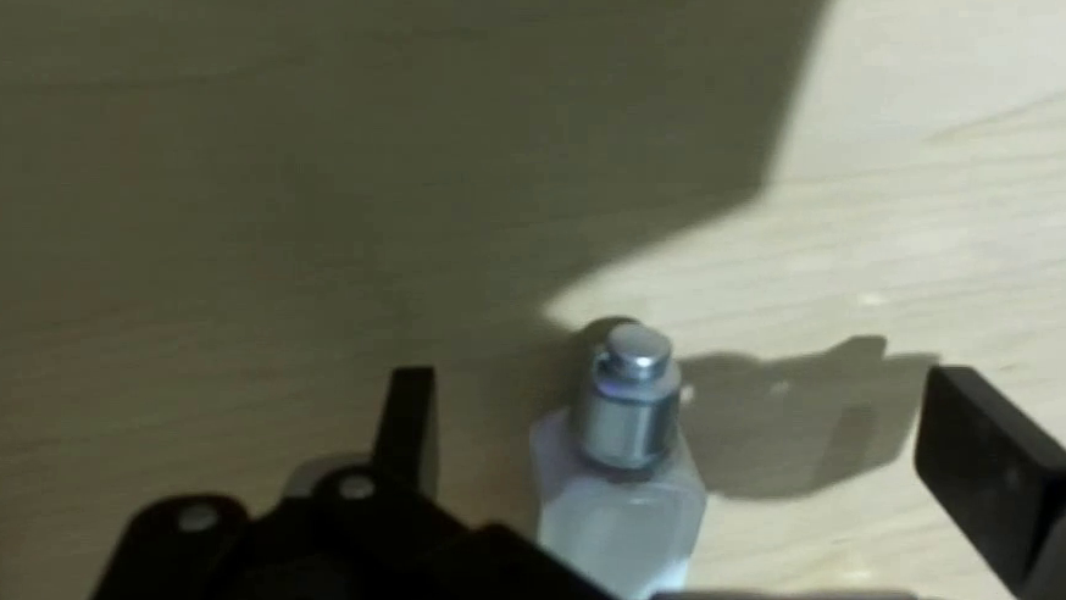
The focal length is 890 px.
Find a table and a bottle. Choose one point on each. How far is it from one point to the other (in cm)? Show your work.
Table: at (1047, 176), depth ≈ 15.8 cm
Bottle: at (626, 481), depth ≈ 15.7 cm
Offset in the image plane ≈ 9.1 cm
Depth offset = 15.8 − 15.7 = 0.1 cm
Distance = √(offset in the image plane² + depth offset²) = √(9.1² + 0.1²) = 9.1 cm
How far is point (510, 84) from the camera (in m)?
0.134
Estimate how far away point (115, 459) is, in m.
0.166
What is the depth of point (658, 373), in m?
0.153
